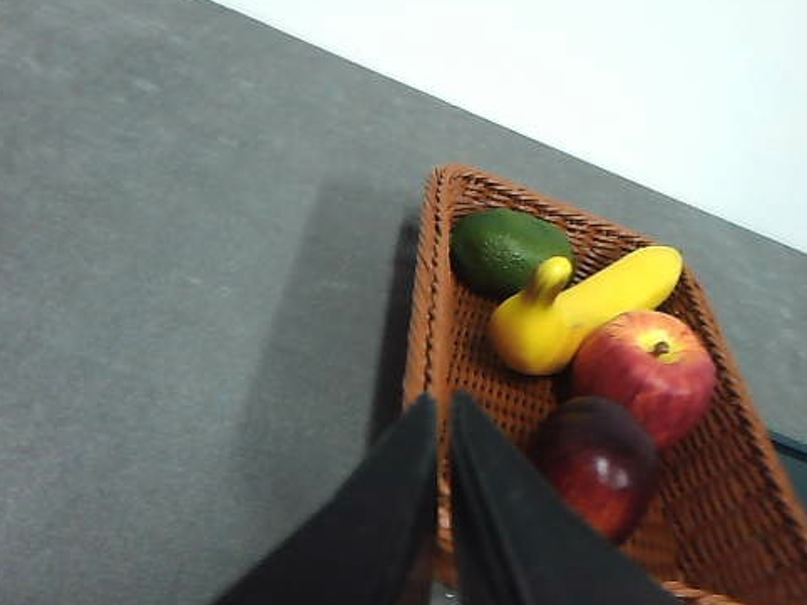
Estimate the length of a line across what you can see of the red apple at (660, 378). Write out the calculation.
Real size ~ 6.7 cm
Edges: (591, 335), (707, 408)
Size in pixels = sqrt((707 - 591)**2 + (408 - 335)**2) = 137 px
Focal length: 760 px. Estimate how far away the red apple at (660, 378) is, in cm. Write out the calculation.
Distance from the camera = focal length * real size / size in pixels = 760 * 6.7 / 137 = 37.2 cm
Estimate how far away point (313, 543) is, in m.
0.08
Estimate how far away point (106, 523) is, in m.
0.28
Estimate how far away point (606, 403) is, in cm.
34.0
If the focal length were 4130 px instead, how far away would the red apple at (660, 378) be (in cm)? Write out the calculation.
Distance from the camera = focal length * real size / size in pixels = 4130 * 6.7 / 137 = 202.0 cm
